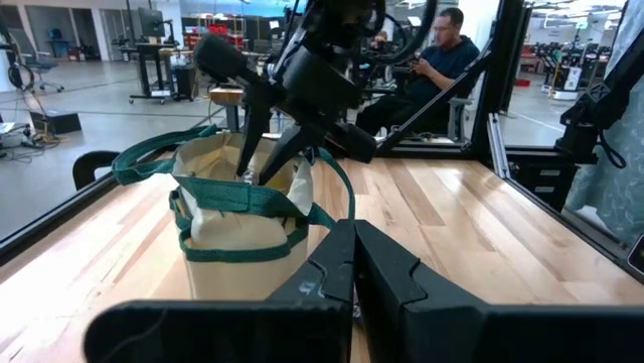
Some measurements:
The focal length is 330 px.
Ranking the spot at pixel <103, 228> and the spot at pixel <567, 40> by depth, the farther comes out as the spot at pixel <567, 40>.
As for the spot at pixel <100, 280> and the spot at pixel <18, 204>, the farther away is the spot at pixel <18, 204>.
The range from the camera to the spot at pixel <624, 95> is 616 mm.
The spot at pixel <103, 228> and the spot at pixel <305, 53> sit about 396 mm from each other.
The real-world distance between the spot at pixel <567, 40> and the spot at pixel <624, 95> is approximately 3940 mm.
